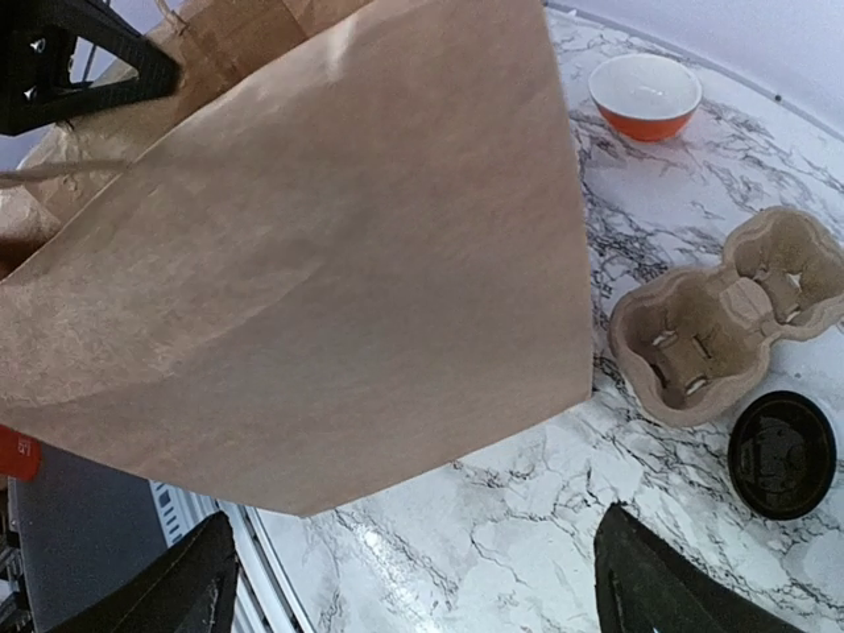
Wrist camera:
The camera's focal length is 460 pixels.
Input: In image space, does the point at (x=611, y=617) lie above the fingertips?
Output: no
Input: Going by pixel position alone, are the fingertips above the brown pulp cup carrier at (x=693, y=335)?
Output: no
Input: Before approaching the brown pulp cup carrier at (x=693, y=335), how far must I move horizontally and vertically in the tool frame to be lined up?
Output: 21.0cm right, then 5.7cm down
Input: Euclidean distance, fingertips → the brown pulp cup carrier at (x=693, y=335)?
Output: roughly 29.3cm
